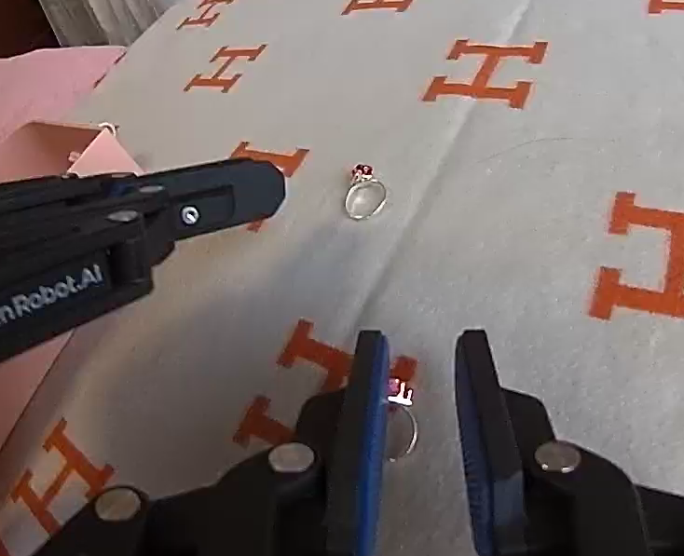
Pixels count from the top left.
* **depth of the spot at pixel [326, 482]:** 8 centimeters.
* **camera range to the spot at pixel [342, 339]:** 17 centimeters.
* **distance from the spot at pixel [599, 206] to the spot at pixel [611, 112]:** 4 centimeters.
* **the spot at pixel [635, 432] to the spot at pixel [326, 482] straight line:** 8 centimeters.
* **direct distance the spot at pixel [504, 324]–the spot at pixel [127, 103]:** 31 centimeters.
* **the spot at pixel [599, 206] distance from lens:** 16 centimeters.
